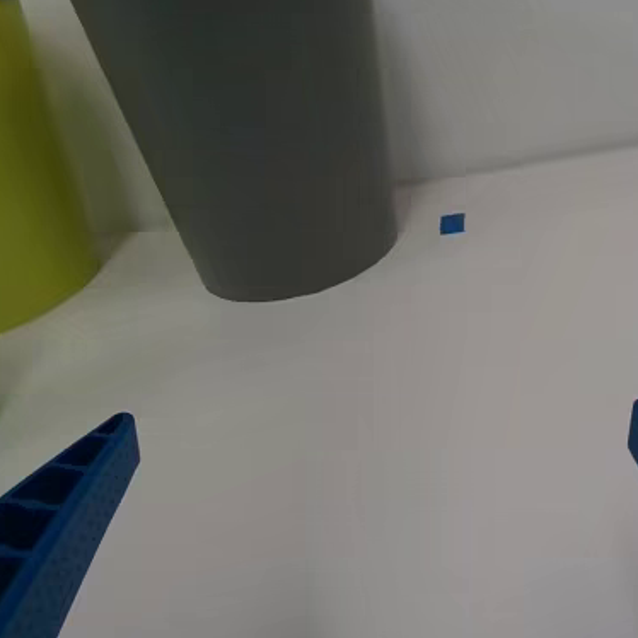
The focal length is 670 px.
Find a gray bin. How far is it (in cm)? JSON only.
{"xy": [258, 96], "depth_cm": 39.5}
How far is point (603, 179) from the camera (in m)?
0.535
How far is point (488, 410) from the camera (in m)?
0.316
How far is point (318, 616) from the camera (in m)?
0.236
